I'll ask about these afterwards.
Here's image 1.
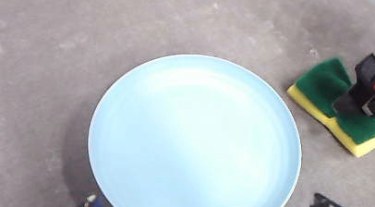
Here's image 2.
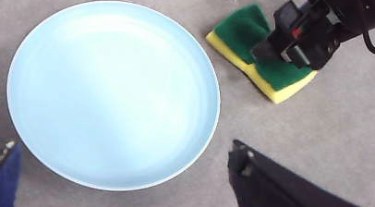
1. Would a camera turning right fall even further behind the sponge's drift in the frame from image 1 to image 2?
yes
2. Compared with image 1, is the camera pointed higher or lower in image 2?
lower
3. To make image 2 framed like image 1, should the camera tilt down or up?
up
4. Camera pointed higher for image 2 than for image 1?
no
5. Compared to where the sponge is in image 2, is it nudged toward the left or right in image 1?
right
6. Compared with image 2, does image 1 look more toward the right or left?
left
